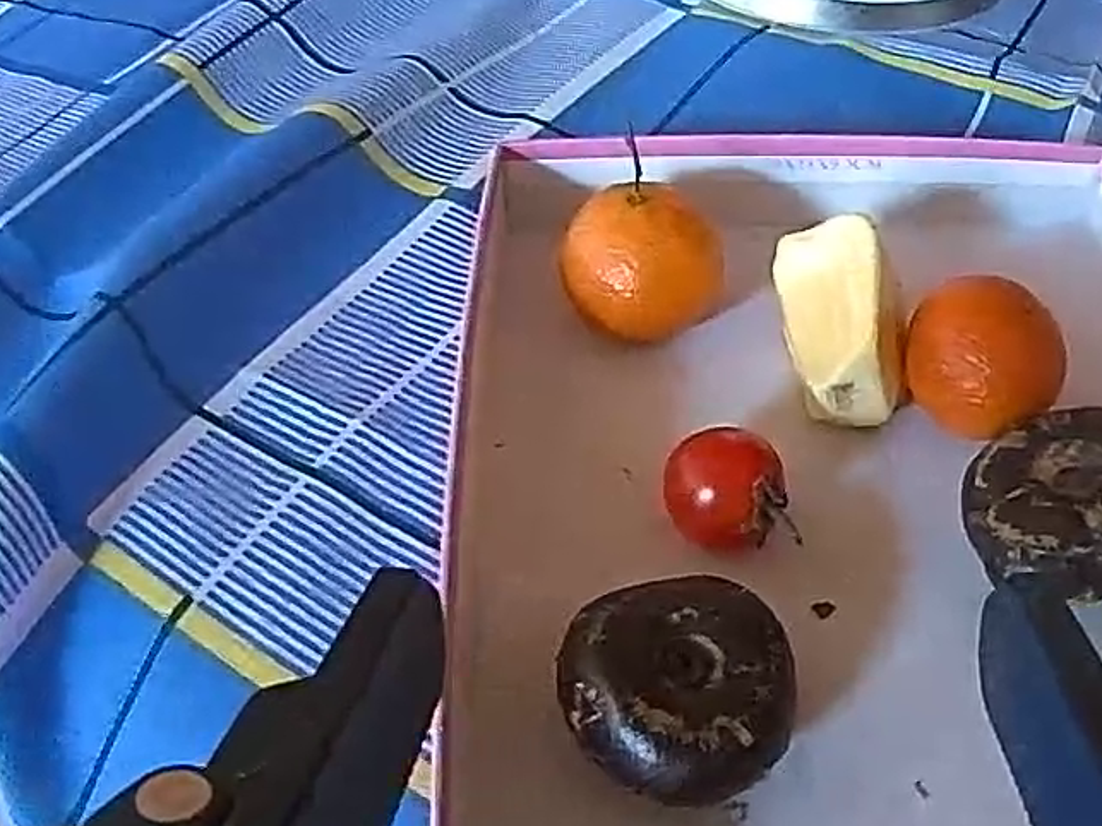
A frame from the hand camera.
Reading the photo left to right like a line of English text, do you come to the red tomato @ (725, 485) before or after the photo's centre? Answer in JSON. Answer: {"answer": "after"}
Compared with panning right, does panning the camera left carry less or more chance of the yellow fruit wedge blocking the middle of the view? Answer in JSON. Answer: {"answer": "less"}
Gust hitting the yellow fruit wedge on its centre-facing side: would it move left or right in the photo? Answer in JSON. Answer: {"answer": "right"}
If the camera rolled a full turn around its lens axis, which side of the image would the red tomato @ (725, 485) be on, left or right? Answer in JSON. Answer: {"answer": "right"}
